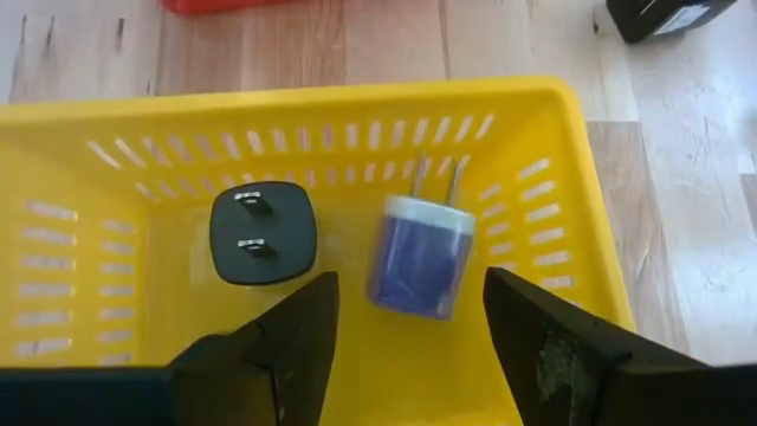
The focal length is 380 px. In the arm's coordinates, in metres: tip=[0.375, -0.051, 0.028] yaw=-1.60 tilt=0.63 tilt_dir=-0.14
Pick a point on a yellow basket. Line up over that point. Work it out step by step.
Yellow basket: pixel (120, 166)
Where the gripper would land: (413, 285)
Offset right in the picture ≈ -0.087 m
Offset up in the picture ≈ 0.033 m
Picture right, in the arm's axes = (cos(yaw), sin(yaw)) = (cos(-1.60), sin(-1.60)) = (-0.029, -1.000)
Picture up, in the arm's axes = (-sin(yaw), cos(yaw)) = (1.000, -0.029)
Move = offset right × picture right + offset up × picture up = -0.087 × (-0.029, -1.000) + 0.033 × (1.000, -0.029) = (0.036, 0.086) m
Target = tip + move = (0.375, -0.051) + (0.036, 0.086) = (0.411, 0.035) m
Distance to move = √(0.036² + 0.086²) = 0.093 m
Already lined up (within 0.02 m)? 0.093 ≥ 0.02, so no
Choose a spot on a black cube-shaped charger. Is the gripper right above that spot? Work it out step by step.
Black cube-shaped charger: pixel (264, 234)
Where the gripper would land: (413, 285)
Offset right in the picture ≈ -0.043 m
Offset up in the picture ≈ 0.014 m
Picture right, in the arm's axes = (cos(yaw), sin(yaw)) = (cos(-1.60), sin(-1.60)) = (-0.029, -1.000)
Picture up, in the arm's axes = (-sin(yaw), cos(yaw)) = (1.000, -0.029)
Move = offset right × picture right + offset up × picture up = -0.043 × (-0.029, -1.000) + 0.014 × (1.000, -0.029) = (0.015, 0.043) m
Target = tip + move = (0.375, -0.051) + (0.015, 0.043) = (0.390, -0.008) m
Distance to move = √(0.015² + 0.043²) = 0.046 m
Lined up (within 0.02 m)? 0.046 ≥ 0.02, so no
